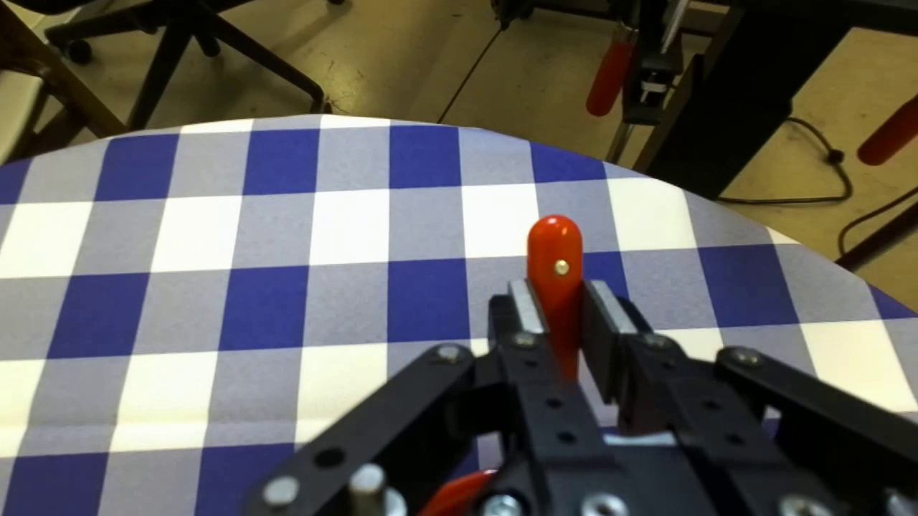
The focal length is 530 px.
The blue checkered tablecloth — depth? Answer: about 26.2 cm
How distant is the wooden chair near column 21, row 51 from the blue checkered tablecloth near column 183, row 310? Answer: about 70.3 cm
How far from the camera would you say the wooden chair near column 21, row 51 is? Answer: about 70.8 cm
